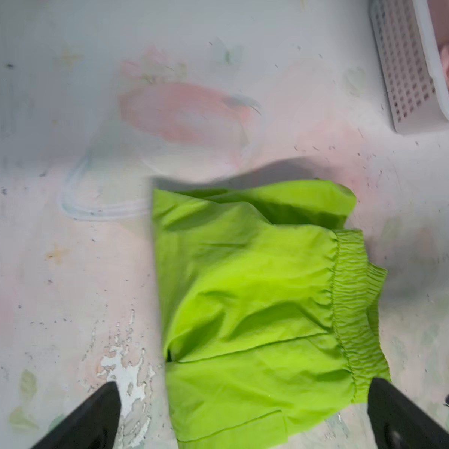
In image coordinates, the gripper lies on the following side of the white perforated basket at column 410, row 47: left.
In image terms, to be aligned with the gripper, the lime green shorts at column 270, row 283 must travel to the left.
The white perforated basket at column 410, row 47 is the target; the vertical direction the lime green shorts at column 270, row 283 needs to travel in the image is up.
